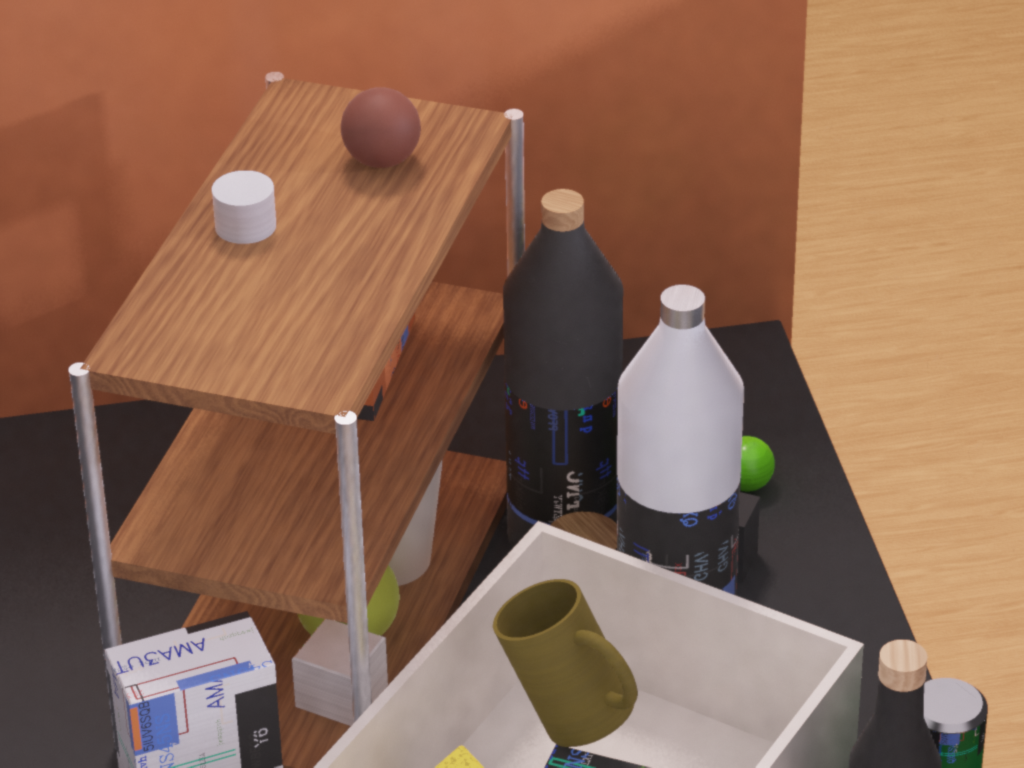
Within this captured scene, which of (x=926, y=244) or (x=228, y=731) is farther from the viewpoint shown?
(x=926, y=244)

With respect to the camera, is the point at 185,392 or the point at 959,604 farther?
the point at 959,604

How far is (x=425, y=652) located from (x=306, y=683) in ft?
0.419

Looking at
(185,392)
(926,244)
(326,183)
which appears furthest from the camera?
(926,244)

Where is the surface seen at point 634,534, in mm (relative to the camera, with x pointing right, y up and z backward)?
(87, -107, -2369)

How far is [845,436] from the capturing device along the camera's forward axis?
407.3 cm

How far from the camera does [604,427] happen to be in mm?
2456

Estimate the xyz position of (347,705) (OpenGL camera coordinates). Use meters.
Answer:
(-0.117, -0.229, -2.360)

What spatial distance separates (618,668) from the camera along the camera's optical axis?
7.257ft

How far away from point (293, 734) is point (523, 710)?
0.552 feet

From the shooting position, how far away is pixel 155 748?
7.189ft

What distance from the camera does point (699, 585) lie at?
2330 mm

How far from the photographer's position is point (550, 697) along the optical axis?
2247mm

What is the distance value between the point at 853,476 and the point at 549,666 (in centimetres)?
182.3

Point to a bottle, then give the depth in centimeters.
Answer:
(681, 448), 230.2 centimeters

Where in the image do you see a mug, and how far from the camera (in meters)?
(565,663), 2.232 meters

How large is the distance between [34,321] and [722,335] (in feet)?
1.863

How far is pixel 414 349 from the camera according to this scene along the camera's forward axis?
2.453 metres

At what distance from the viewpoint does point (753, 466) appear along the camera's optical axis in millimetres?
2569
